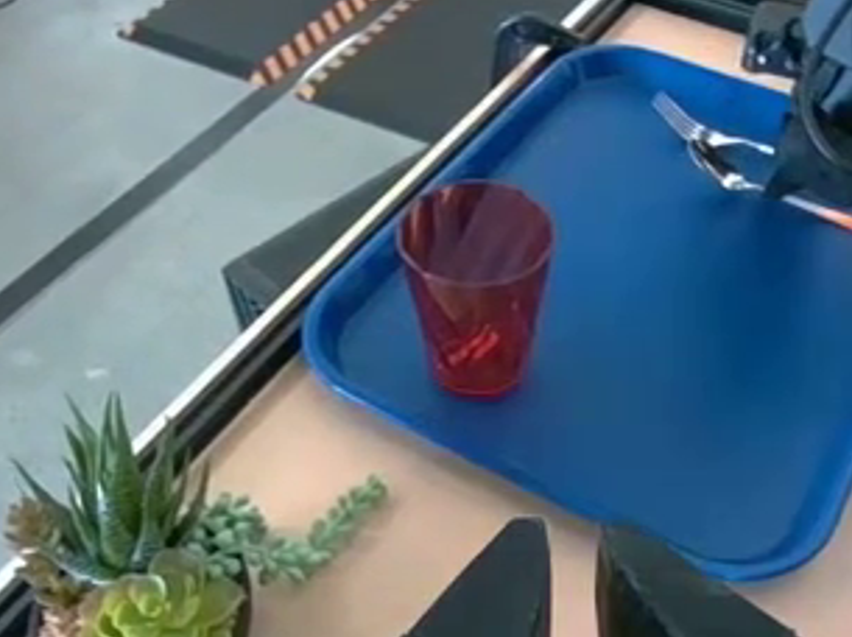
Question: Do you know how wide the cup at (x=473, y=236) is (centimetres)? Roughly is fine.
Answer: 8 centimetres

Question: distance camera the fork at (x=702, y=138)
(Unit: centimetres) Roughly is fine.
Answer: 76 centimetres

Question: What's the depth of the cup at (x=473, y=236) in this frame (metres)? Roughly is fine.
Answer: 0.56 metres

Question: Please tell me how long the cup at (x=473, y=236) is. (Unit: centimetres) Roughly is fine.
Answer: 13 centimetres

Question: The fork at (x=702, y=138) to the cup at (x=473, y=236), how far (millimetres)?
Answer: 304 millimetres

